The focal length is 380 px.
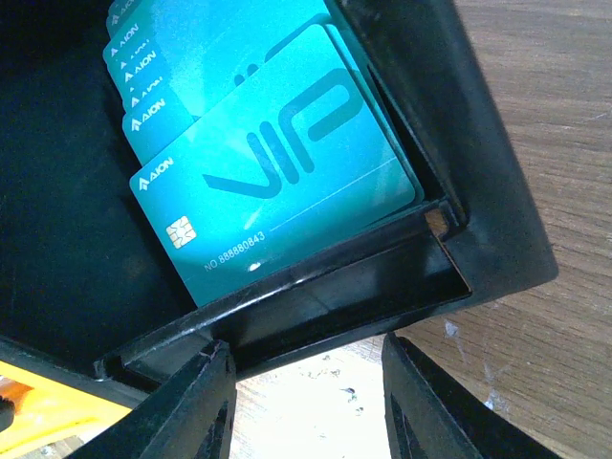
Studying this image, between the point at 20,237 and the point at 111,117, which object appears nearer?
the point at 20,237

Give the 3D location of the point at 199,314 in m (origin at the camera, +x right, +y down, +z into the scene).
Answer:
(-0.026, 0.020, 0.088)

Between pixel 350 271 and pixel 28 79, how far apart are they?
0.427 feet

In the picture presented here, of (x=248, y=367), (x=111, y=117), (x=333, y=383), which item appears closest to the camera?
(x=248, y=367)

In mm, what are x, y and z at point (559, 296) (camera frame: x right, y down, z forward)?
(63, 16, 92)

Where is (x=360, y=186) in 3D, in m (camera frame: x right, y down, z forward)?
(0.014, -0.012, 0.101)

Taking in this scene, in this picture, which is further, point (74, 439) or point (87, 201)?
point (74, 439)

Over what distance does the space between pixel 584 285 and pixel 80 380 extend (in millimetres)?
129

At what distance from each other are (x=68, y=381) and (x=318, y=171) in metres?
0.086

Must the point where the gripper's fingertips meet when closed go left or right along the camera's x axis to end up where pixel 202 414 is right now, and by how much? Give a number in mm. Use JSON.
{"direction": "left", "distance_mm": 21}

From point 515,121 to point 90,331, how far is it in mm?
129

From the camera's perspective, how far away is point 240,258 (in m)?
0.119

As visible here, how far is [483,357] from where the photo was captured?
0.100 metres

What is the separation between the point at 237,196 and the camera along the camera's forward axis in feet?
0.382

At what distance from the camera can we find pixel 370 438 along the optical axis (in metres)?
0.115

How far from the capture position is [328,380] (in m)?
0.122

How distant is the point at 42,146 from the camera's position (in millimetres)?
120

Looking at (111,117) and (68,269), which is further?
(111,117)

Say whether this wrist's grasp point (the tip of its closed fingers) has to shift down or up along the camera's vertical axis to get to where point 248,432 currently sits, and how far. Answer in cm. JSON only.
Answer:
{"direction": "down", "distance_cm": 4.2}

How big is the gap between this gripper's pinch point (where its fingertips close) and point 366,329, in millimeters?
19

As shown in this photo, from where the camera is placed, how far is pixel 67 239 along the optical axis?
0.370 ft

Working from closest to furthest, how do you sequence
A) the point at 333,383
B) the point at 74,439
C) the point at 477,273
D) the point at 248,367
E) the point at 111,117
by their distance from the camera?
the point at 477,273
the point at 248,367
the point at 333,383
the point at 111,117
the point at 74,439

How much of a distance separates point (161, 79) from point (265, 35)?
45mm

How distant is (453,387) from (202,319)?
55 mm

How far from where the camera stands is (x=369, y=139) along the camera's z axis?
0.098 m

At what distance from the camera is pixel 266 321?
86 millimetres

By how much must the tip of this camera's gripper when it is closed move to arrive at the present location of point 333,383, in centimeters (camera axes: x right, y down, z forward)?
(0.8, 1.7, 2.6)
